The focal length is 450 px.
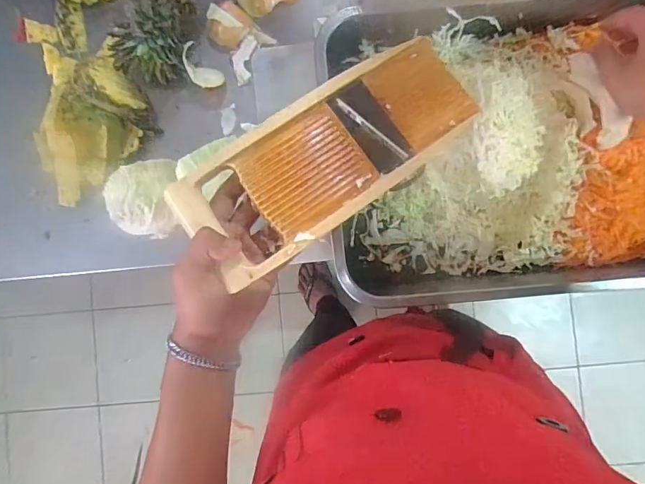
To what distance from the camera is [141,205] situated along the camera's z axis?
0.529m

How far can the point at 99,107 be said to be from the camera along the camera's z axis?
52.8 centimetres

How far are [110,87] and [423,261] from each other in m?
0.434

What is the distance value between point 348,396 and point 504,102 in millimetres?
320

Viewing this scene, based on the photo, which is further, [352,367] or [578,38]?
[578,38]

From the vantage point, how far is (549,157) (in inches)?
20.01

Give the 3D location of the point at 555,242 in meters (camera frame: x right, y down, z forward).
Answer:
(0.285, 0.000, 0.549)

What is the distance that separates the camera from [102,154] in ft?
1.832

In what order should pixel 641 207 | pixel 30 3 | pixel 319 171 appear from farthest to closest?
pixel 30 3
pixel 641 207
pixel 319 171

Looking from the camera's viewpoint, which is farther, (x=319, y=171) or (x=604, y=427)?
(x=604, y=427)

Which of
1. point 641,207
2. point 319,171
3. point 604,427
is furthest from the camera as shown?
point 604,427

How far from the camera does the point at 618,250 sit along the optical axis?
532mm

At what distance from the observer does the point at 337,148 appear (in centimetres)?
37.9

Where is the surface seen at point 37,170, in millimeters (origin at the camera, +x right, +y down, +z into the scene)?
(-376, -95, 587)

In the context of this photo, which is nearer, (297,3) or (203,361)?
(203,361)

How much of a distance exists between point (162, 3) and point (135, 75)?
0.303 ft

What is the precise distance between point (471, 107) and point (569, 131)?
0.616ft

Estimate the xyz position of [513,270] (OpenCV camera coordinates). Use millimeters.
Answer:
(233, 34, 549)

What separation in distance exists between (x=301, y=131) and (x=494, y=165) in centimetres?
20.7

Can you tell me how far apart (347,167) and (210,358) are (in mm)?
199

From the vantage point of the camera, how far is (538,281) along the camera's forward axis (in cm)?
56.0

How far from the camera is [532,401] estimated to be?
34.3 cm

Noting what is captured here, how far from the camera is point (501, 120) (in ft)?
1.442
